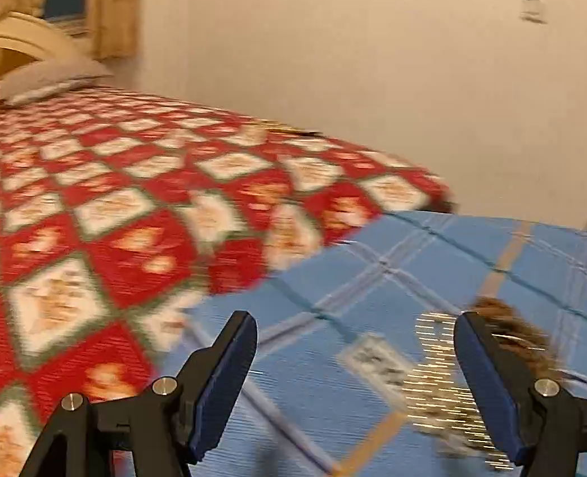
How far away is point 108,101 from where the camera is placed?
3.151 feet

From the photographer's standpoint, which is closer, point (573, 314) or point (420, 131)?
point (573, 314)

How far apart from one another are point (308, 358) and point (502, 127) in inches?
50.47

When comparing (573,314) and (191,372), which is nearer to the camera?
(191,372)

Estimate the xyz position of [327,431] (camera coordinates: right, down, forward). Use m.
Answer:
(0.013, 0.094, 0.150)

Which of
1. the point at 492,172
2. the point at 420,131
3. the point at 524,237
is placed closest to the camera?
the point at 524,237

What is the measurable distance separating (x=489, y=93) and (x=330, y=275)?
1210 millimetres

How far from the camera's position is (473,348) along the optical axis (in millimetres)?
88

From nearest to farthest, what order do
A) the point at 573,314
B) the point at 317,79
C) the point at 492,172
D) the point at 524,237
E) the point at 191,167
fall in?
the point at 573,314 < the point at 524,237 < the point at 191,167 < the point at 492,172 < the point at 317,79

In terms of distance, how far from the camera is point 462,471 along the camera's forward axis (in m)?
0.132

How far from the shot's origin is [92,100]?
0.984 m

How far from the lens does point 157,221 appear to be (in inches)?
12.38

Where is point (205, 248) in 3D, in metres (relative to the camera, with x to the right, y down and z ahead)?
(-0.075, 0.009, 0.287)

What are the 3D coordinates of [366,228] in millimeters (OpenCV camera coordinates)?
(67, -9, 316)

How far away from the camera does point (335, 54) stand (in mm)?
1405

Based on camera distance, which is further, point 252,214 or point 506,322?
point 252,214

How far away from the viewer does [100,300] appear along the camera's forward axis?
0.760ft

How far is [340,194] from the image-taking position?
0.398 m

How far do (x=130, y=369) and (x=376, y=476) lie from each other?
6.22 inches

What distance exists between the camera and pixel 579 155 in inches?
36.31

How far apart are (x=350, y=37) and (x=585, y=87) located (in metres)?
0.996

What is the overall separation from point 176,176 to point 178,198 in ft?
0.217

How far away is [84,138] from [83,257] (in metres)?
0.483
